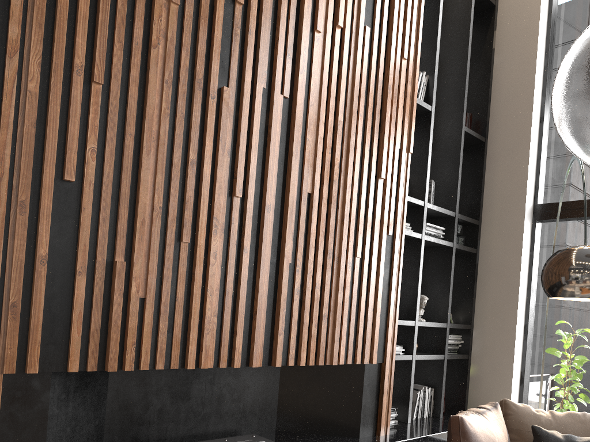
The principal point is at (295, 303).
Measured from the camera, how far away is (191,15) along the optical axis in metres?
2.55

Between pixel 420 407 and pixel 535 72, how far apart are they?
129 inches

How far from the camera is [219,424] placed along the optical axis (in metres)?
3.34

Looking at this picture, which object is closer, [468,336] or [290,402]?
[290,402]

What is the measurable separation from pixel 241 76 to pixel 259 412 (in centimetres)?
217

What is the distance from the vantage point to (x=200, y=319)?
8.83 ft

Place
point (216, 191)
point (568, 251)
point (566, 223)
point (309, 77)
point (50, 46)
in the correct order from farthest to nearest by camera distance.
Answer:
1. point (566, 223)
2. point (309, 77)
3. point (216, 191)
4. point (50, 46)
5. point (568, 251)

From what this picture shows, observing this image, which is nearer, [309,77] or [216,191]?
[216,191]

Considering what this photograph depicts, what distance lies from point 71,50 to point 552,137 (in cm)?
431

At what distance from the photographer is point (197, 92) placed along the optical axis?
8.50 feet

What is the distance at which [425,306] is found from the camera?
4814mm

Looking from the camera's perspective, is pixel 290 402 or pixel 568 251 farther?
pixel 290 402

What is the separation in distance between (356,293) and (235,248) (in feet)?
3.53

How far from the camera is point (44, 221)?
2.12 metres

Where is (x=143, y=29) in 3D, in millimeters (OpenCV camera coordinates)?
(-721, -1304, 2403)

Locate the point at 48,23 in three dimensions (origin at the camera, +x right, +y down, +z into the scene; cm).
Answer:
(-104, -118, 212)

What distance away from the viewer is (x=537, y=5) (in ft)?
15.4

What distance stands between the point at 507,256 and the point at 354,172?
2.11 m

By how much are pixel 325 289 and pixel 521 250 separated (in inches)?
93.6

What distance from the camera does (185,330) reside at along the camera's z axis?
2.63 metres

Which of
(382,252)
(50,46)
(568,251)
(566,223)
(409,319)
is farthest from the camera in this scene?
(566,223)

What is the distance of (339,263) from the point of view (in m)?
3.37

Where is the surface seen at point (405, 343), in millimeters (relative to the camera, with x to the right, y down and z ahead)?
(951, 353, 4348)
